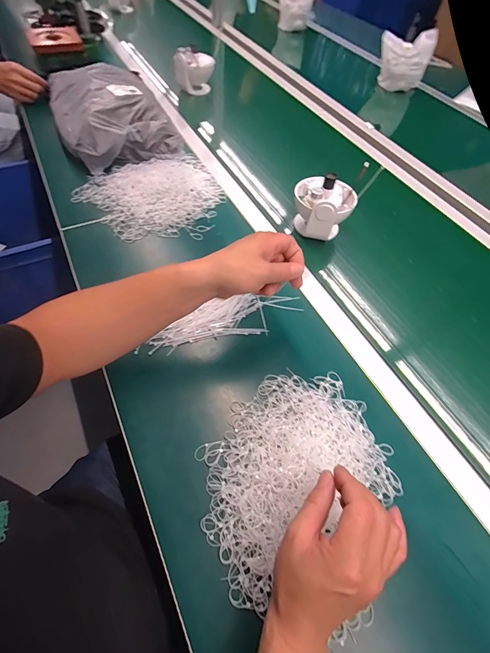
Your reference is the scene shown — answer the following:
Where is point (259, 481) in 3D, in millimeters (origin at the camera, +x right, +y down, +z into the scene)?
(17, 180, 360)

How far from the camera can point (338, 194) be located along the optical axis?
60.5 cm

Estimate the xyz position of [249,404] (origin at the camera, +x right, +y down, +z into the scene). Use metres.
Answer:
(0.007, 0.107, 0.427)

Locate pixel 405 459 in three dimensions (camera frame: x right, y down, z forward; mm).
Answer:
(211, 175, 407)

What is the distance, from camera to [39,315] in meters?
0.348

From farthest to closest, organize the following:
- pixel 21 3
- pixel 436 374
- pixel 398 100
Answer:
pixel 21 3
pixel 398 100
pixel 436 374

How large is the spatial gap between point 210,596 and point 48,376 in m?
0.295

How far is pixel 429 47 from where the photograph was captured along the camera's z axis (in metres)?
1.012

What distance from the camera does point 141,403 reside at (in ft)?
1.406

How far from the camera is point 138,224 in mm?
611

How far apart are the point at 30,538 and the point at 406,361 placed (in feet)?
1.718

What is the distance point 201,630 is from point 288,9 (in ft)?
6.743

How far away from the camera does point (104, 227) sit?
1.993 ft

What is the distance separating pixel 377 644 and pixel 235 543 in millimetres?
162

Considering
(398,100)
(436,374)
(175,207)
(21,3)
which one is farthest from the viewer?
(21,3)

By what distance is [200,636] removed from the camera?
302 millimetres

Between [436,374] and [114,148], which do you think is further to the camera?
[114,148]

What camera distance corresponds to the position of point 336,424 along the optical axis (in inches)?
15.75

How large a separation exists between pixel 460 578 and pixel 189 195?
0.729m

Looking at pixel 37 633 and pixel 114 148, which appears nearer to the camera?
pixel 37 633

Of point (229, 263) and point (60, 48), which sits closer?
point (229, 263)

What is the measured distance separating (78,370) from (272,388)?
25.3cm

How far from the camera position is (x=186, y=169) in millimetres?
716
